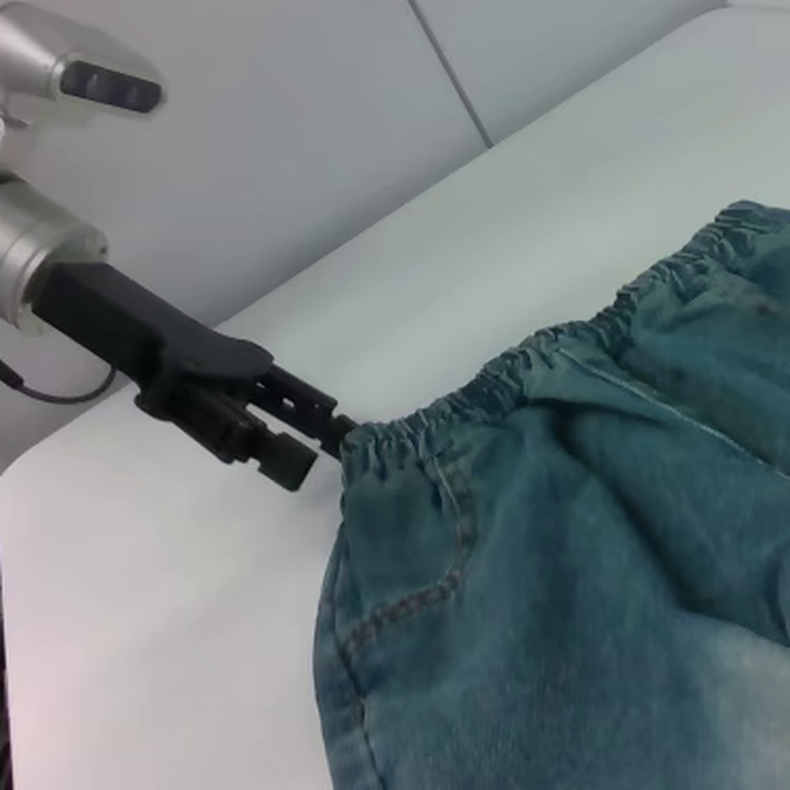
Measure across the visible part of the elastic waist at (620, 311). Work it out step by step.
Real size ≈ 24.0 cm
Opposite edges: (347, 475), (788, 212)
Apparent size = √((788 − 347)² + (475 − 212)²) = 513 px
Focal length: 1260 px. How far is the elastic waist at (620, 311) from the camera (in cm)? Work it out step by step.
Depth = focal length × real size ÷ apparent size = 1260 × 24.0 ÷ 513 = 58.9 cm
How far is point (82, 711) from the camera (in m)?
0.542
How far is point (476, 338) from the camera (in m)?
0.664
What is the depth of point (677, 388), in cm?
51.7
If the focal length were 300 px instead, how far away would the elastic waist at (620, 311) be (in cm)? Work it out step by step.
Depth = focal length × real size ÷ apparent size = 300 × 24.0 ÷ 513 = 14.0 cm
